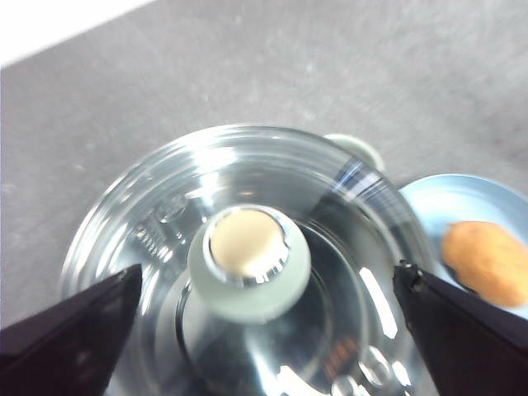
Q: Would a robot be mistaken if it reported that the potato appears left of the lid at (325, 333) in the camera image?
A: yes
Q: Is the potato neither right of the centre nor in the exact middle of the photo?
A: no
